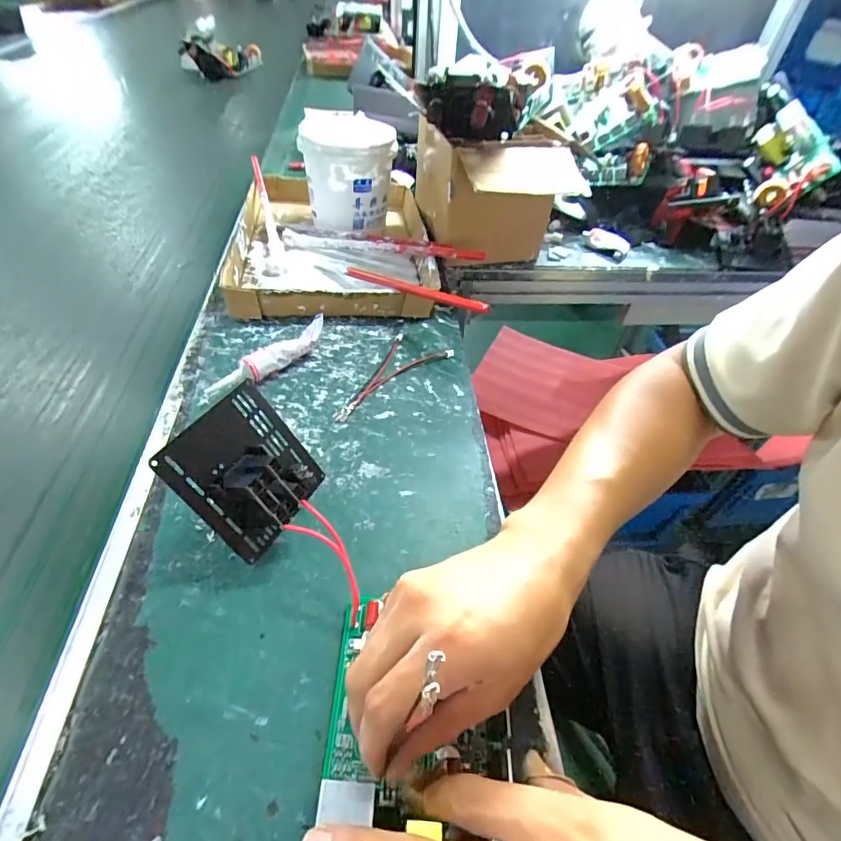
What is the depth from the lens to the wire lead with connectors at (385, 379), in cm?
45.4
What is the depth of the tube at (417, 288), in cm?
48.7
